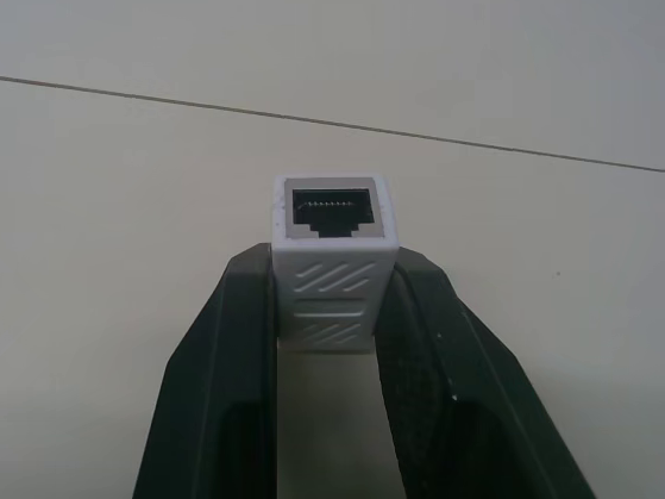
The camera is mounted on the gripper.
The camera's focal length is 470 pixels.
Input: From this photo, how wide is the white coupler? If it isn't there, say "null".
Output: Close to 20 millimetres.
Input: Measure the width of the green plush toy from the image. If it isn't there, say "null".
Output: null
